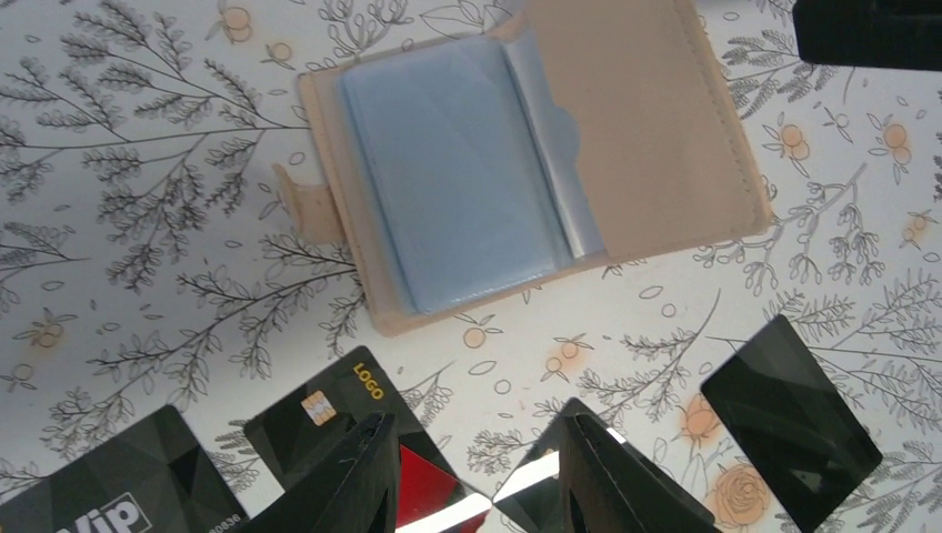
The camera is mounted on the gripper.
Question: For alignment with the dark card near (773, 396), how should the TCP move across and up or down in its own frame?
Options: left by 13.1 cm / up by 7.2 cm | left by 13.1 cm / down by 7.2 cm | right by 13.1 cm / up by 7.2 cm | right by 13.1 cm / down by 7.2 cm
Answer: right by 13.1 cm / down by 7.2 cm

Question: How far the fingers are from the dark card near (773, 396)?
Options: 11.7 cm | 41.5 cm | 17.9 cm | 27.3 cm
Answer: 17.9 cm

